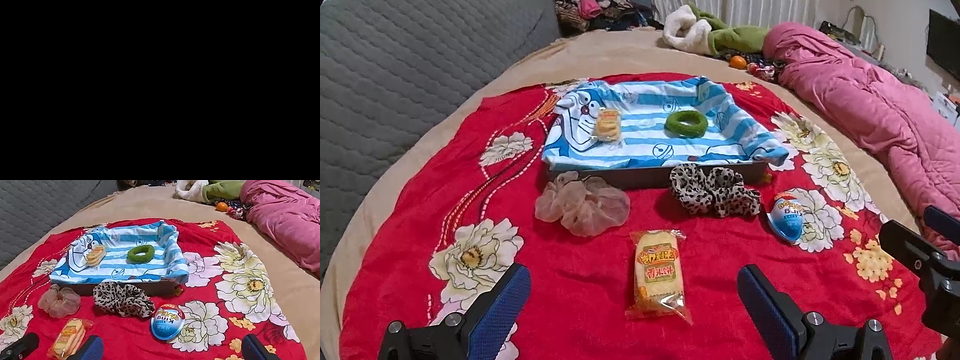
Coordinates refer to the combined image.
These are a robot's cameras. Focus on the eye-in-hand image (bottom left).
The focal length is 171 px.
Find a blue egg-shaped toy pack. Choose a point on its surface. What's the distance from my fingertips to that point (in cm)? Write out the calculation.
Where the fingertips would meet: at (175, 334), depth ≈ 12.9 cm
Blue egg-shaped toy pack: at (167, 321), depth ≈ 25.8 cm
Forward = object depth - fingertip depth = 25.8 - 12.9 = 12.9 cm
Right of the fingertips ≈ -1.1 cm
Down from the fingertips ≈ 1.6 cm
Straight-line distance = sqrt(forward^2 + right^2 + down^2) = sqrt(12.9^2 + (-1.1)^2 + 1.6^2) = 13.0 cm
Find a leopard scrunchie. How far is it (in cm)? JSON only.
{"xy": [122, 300], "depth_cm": 29.2}
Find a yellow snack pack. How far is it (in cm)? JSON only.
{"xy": [68, 340], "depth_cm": 22.5}
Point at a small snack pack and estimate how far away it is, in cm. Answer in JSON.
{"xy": [95, 255], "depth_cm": 42.6}
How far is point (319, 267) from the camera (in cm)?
39.0
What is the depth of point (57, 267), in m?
0.367
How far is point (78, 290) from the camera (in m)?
0.343
